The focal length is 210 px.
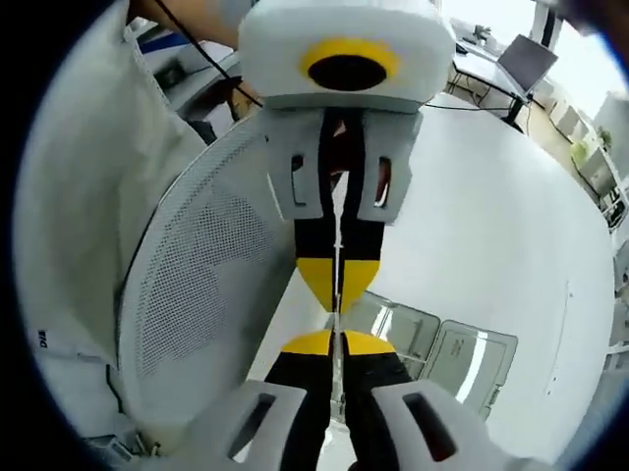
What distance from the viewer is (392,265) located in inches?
10.91

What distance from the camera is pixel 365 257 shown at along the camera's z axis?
0.370 feet

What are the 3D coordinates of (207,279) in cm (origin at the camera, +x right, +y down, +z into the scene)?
(-14.7, 4.8, 21.5)

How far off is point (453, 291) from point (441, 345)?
0.089 meters

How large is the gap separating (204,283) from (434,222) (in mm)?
335

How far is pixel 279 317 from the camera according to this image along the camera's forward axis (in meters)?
0.260

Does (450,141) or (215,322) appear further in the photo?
(450,141)

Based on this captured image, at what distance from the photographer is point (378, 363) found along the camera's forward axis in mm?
71

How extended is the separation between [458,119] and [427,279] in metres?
0.438

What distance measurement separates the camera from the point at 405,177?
9.6 centimetres

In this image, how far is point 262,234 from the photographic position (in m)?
0.259

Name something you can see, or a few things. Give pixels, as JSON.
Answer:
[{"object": "divider", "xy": [336, 316]}]

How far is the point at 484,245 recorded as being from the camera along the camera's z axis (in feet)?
0.906

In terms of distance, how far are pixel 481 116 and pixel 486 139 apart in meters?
0.127

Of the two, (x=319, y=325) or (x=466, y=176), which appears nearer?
(x=319, y=325)

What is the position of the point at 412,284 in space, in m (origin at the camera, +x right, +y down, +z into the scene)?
(0.113, 0.062, 0.266)

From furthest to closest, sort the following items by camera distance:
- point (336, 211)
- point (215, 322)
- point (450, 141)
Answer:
point (450, 141), point (336, 211), point (215, 322)

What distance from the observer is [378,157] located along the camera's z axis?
0.092 m
